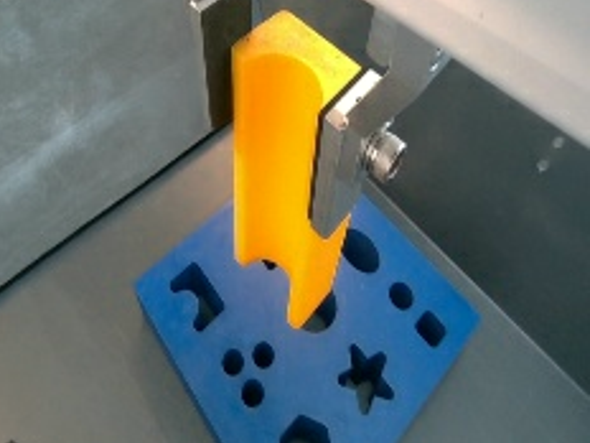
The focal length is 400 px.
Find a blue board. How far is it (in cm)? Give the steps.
Pixel: (303, 421)
Edge pixels: (212, 428), (421, 258)
Span in the image = √((421 - 212)² + (428 - 258)²) = 269 px
Actual span ≈ 22.9 cm
Depth = focal length × actual span / span in the image = 400 × 22.9 / 269 = 34.1 cm
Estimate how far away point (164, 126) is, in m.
0.496
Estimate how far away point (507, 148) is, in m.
0.370
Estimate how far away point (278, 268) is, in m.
0.380
